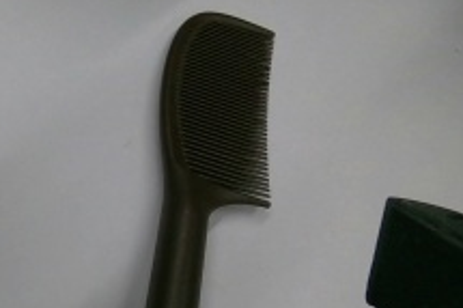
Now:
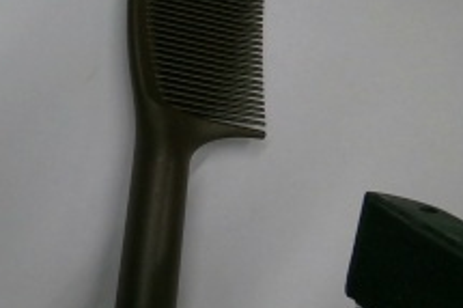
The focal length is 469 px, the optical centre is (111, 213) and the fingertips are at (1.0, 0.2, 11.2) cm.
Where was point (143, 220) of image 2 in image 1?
[169, 260]
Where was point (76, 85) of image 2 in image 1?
[113, 149]
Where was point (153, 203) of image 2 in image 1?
[179, 247]
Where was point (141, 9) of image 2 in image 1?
[172, 93]
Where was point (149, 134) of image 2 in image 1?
[176, 192]
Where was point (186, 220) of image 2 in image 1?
[202, 270]
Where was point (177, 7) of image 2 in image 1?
[202, 96]
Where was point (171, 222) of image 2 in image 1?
[193, 265]
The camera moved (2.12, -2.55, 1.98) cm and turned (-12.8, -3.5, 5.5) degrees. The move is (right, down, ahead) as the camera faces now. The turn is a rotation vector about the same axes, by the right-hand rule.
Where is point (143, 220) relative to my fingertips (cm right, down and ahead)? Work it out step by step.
Same point in image 1: (169, 260)
Lens distortion: small
Corrected for the turn = (169, 260) rotated by (12.8, 3.5, -5.5) degrees = (198, 148)
Parallax in y = 148 − 220 = -72 px
Pixels from centre = 148 − 213 = -65 px
Depth = (focal length × move down − pixels from centre × move ahead) / parallax = (469 × (-2.55) − (-65) × 1.98) / (-72) = (-1195.95 − (-128.7)) / (-72) = -1067.25 / (-72) = 14.8 cm
Right of the camera = (x − centre x) × depth / focal length = (143 − 111) × 14.8 / 469 = 1.0 cm
Down from the camera = (y − centre y) × depth / focal length = (220 − 213) × 14.8 / 469 = 0.2 cm
Offset = (right, down, depth) − fingertips = (1.0, 0.2, 14.8) − (1.0, 0.2, 11.2) = (0.0, 0.0, 3.6) cm
If I closed now, would that point be between the fingertips? no
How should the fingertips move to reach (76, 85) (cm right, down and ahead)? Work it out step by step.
Same point in image 1: (113, 149)
Lens distortion: small
Corrected for the turn = (113, 149) rotated by (12.8, 3.5, -5.5) degrees = (131, 36)
Parallax in x = 131 − 76 = 55 px
Pixels from centre = 131 − 111 = 20 px
Depth = (focal length × move right − pixels from centre × move ahead) / parallax = (469 × 2.12 − 20 × 1.98) / 55 = (994.28 − 39.6) / 55 = 954.68 / 55 = 17.4 cm
Right of the camera = (x − centre x) × depth / focal length = (76 − 111) × 17.4 / 469 = -1.3 cm
Down from the camera = (y − centre y) × depth / focal length = (85 − 213) × 17.4 / 469 = -4.7 cm
Offset = (right, down, depth) − fingertips = (-1.3, -4.7, 17.4) − (1.0, 0.2, 11.2) = (-2.3, -4.9, 6.2) cm
If I closed now, would that point be between the fingertips? no
